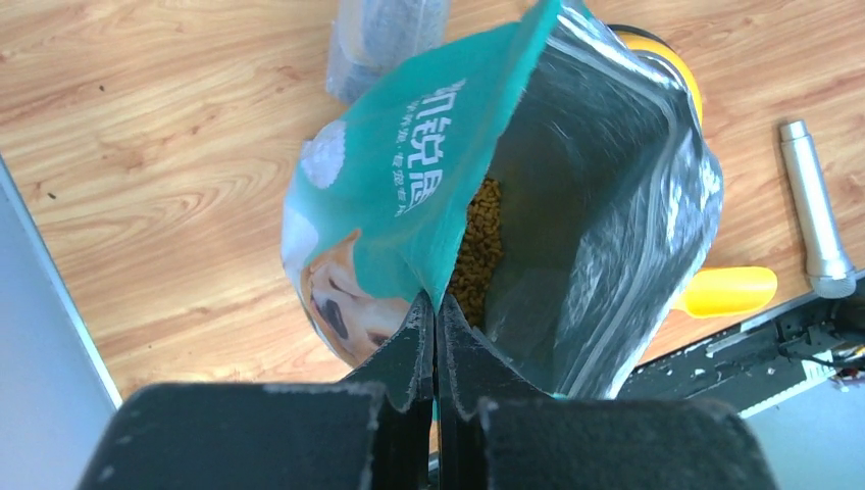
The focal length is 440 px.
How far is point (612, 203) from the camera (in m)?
0.178
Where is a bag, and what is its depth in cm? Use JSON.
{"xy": [605, 168], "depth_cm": 18.6}
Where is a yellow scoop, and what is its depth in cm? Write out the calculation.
Pixel: (730, 290)
Edges: (723, 267), (726, 314)
Span in pixels = √((726 − 723)² + (314 − 267)²) = 47 px
Physical span ≈ 5.8 cm
Distance = focal length × physical span ÷ span in pixels = 440 × 5.8 ÷ 47 = 54.3 cm
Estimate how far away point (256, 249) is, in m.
0.474
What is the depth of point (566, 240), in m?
0.195
